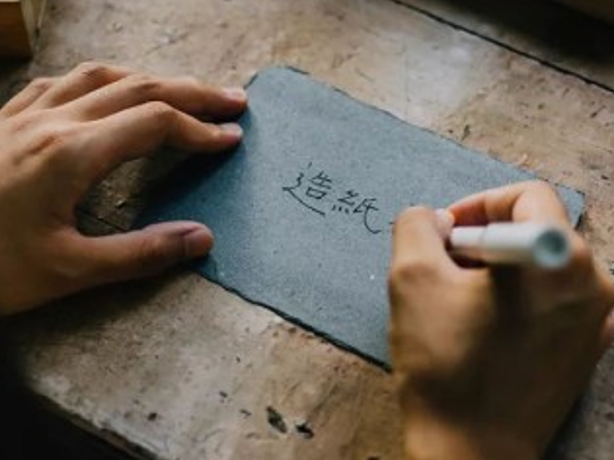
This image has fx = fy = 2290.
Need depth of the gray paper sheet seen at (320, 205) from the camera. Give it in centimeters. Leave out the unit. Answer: 110.9
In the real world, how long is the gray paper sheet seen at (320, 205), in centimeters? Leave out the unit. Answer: 21.3
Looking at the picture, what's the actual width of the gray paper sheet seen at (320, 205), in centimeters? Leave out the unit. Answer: 13.4
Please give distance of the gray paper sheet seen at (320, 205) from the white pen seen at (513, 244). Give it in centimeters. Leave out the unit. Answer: 16.7
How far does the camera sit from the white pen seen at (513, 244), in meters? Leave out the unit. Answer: 0.962
